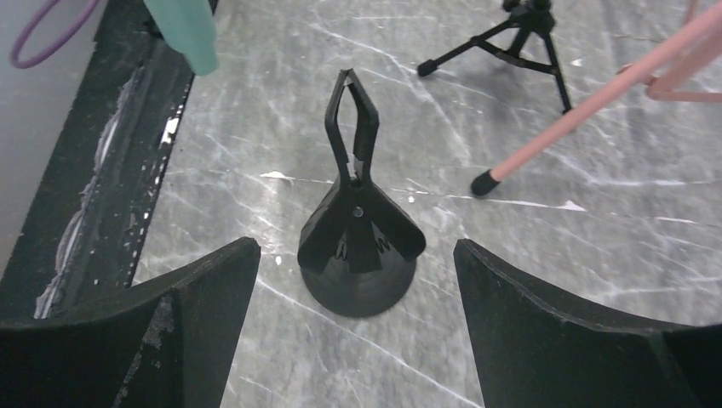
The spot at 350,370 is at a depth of 324 millimetres.
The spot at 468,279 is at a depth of 131 millimetres.
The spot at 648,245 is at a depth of 359 millimetres.
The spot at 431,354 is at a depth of 328 millimetres.
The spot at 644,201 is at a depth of 373 millimetres.
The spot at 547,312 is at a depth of 76 millimetres.
